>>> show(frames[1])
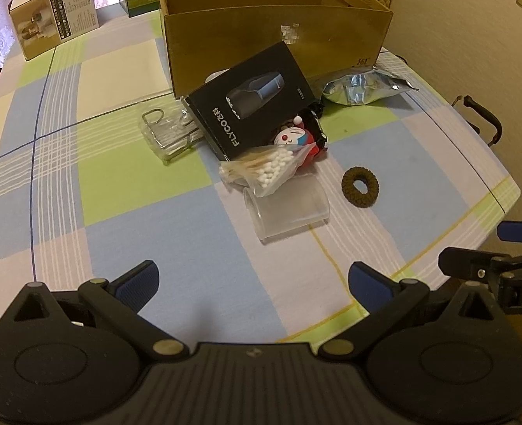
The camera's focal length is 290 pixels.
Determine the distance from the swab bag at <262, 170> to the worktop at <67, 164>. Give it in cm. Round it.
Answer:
25 centimeters
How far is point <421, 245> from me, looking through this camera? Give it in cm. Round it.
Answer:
29 centimeters
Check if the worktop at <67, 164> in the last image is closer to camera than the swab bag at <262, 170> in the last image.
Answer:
No
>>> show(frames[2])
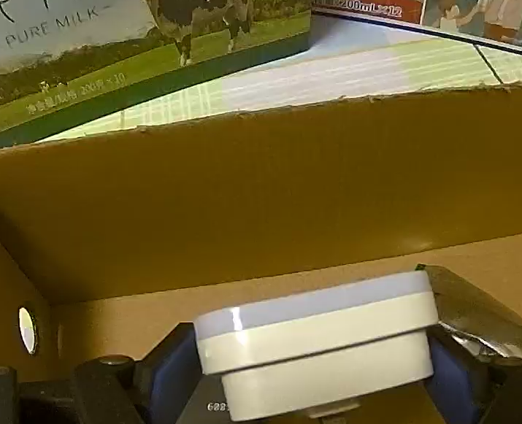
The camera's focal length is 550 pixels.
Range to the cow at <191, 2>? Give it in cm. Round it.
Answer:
35 centimeters
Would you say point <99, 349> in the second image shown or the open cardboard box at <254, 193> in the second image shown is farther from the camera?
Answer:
Point <99, 349> in the second image shown
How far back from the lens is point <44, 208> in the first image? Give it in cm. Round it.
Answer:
27 centimeters
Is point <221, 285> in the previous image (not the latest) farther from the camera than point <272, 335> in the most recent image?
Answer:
Yes
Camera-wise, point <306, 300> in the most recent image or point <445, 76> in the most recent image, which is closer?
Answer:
Point <306, 300> in the most recent image
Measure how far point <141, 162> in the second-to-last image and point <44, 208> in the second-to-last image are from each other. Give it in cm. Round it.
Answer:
13 centimeters
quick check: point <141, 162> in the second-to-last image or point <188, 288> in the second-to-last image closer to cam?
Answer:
Point <188, 288> in the second-to-last image
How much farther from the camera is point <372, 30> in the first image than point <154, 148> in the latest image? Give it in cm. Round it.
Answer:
14 centimeters
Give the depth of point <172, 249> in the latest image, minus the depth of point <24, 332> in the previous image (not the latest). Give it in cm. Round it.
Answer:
22 centimeters
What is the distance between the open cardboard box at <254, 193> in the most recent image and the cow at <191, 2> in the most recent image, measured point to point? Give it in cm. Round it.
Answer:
17 centimeters
